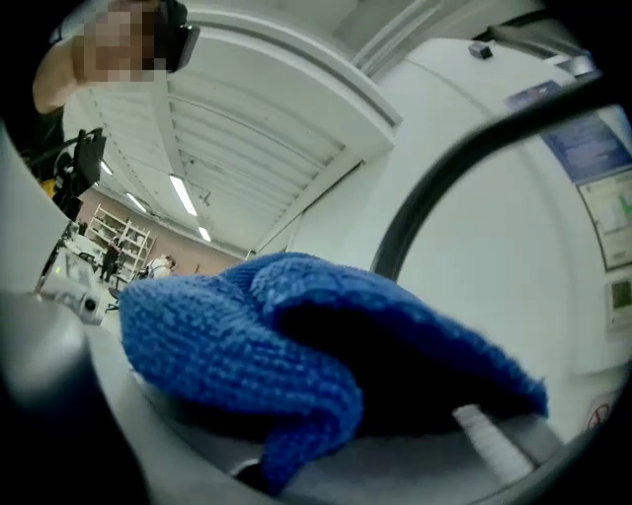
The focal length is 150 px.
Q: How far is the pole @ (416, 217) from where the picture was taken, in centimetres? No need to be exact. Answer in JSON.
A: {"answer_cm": 9}
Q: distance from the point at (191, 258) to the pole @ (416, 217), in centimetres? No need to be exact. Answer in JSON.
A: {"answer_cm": 571}
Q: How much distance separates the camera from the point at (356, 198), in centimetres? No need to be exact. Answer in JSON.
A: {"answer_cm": 91}
